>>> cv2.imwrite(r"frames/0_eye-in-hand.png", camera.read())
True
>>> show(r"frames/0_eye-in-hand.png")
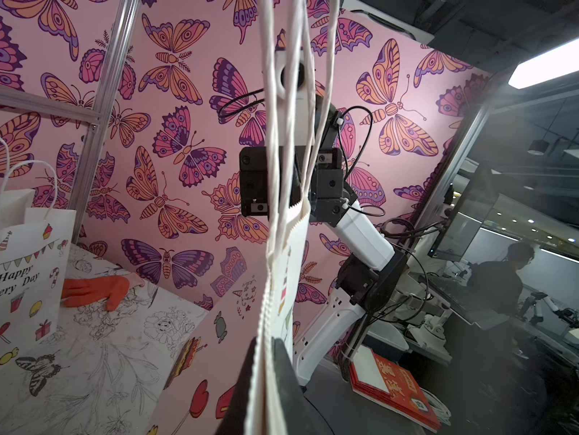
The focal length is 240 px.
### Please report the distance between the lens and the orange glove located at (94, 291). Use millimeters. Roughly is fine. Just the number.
606

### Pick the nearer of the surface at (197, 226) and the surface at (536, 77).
surface at (536, 77)

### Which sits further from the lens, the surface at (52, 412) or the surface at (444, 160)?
surface at (444, 160)

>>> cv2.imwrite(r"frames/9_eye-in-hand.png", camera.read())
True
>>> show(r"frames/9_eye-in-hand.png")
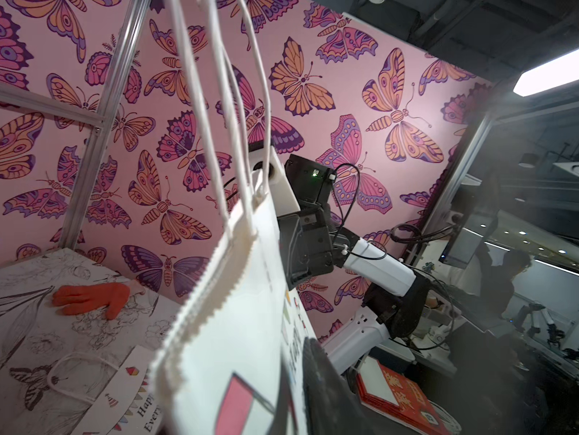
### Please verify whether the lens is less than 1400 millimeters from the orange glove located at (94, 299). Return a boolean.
True

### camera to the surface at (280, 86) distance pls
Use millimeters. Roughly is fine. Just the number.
701

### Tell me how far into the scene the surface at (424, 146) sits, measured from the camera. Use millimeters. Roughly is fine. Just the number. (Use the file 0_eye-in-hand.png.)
714

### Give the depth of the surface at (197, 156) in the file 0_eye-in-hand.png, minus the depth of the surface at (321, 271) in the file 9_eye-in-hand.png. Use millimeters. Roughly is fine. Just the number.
451

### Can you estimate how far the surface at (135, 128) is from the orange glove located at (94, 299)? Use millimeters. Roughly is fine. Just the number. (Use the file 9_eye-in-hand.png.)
468

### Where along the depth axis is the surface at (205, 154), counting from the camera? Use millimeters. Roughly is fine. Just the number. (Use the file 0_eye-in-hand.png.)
723

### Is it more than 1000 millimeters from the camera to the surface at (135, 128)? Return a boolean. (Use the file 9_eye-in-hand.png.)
False

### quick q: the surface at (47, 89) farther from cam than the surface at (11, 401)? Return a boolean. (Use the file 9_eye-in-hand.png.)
True

